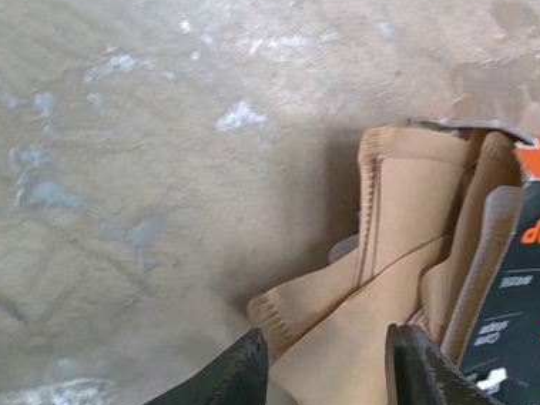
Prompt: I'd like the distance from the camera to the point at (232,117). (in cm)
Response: about 15.8 centimeters

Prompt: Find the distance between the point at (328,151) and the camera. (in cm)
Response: about 17.5 centimeters

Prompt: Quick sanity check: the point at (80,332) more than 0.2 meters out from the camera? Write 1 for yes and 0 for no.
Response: 0

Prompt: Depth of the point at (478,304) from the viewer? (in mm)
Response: about 160 millimeters

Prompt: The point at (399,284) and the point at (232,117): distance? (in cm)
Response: about 6.4 centimeters

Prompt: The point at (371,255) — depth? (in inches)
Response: about 6.4 inches

